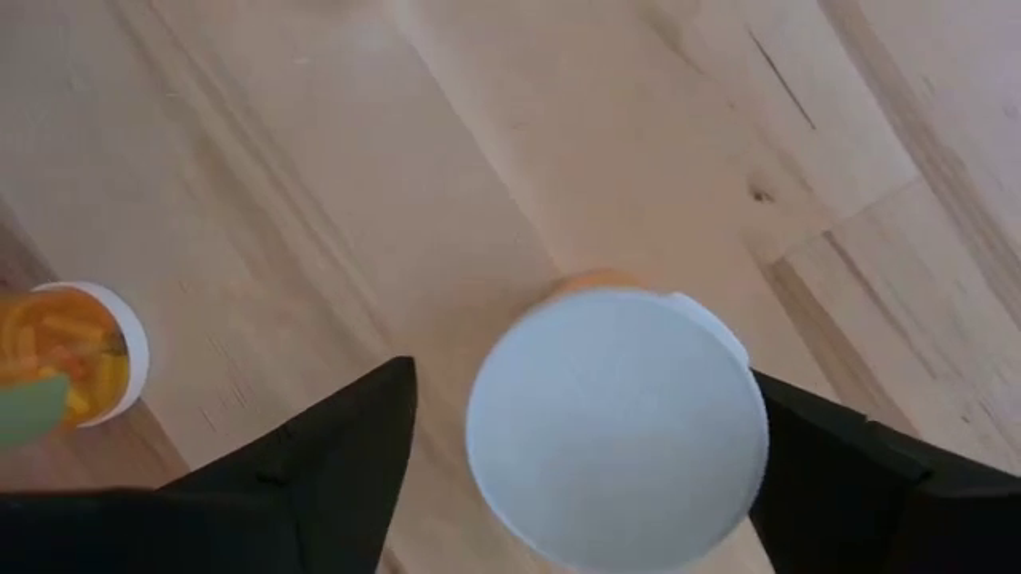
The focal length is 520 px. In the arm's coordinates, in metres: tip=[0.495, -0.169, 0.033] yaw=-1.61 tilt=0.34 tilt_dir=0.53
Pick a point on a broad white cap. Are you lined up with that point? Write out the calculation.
Broad white cap: at (614, 423)
Going straight down, the gripper lands at: (568, 376)
Offset right in the image: about 0.009 m
Offset up in the image: about 0.001 m
Image right, in the arm's axes = (cos(yaw), sin(yaw)) = (cos(-1.61), sin(-1.61)) = (-0.039, -0.999)
Image up, in the arm's axes = (-sin(yaw), cos(yaw)) = (0.999, -0.039)
Move = offset right * image right + offset up * image up = 0.009 * (-0.039, -0.999) + 0.001 * (0.999, -0.039) = (0.001, -0.009) m
New position = tip + move = (0.495, -0.169) + (0.001, -0.009) = (0.496, -0.178) m
Distance to move = sqrt(0.001^2 + (-0.009)^2) = 0.009 m
Lined up (within 0.02 m)? 0.009 < 0.02, so yes
